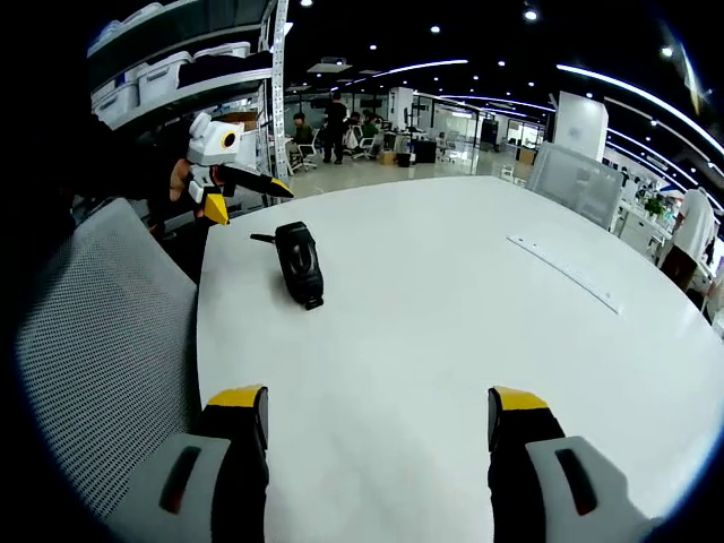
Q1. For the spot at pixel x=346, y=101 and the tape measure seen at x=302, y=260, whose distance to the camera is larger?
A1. The spot at pixel x=346, y=101.

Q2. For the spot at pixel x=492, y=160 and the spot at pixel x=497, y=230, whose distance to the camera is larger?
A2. The spot at pixel x=492, y=160.

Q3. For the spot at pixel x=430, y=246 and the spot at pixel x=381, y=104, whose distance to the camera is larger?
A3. The spot at pixel x=381, y=104.

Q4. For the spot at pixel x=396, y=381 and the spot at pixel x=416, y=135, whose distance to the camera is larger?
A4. The spot at pixel x=416, y=135.

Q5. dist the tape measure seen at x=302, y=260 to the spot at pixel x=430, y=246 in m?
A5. Around 0.23 m.

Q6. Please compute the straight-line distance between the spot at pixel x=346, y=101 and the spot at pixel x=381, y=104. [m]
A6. Around 0.92 m.

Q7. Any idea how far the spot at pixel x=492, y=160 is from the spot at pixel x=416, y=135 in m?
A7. Around 1.74 m.

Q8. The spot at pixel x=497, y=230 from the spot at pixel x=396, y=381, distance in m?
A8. Around 0.43 m.

